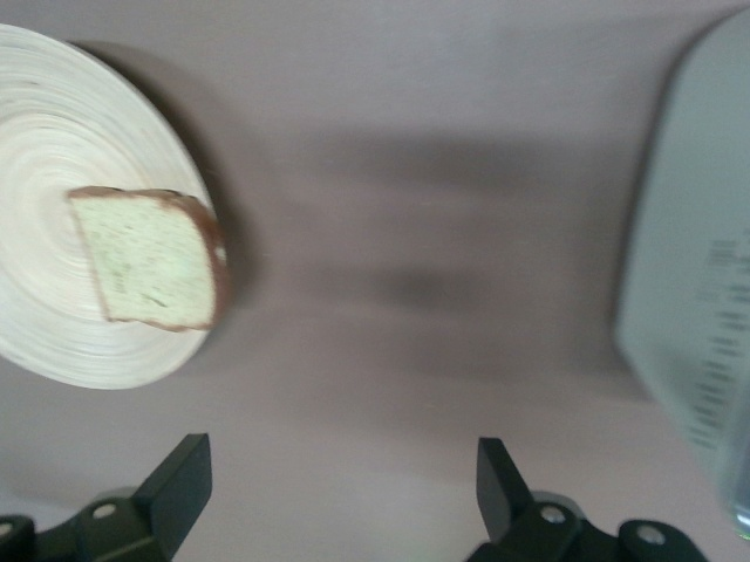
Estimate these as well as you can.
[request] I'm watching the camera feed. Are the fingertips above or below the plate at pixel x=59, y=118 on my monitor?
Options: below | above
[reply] below
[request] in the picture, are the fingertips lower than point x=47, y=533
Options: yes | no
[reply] no
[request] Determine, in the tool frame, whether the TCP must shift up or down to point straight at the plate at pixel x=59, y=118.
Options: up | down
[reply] up
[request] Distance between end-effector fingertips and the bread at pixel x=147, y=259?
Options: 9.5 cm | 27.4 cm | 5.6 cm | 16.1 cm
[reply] 27.4 cm
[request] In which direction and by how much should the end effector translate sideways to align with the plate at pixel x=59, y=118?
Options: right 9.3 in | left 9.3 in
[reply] left 9.3 in
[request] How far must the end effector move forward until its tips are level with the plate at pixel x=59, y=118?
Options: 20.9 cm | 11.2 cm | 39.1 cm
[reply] 20.9 cm
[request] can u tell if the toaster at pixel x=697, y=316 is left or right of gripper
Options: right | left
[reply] right
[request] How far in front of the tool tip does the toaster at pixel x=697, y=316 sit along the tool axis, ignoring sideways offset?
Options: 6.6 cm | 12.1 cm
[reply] 6.6 cm
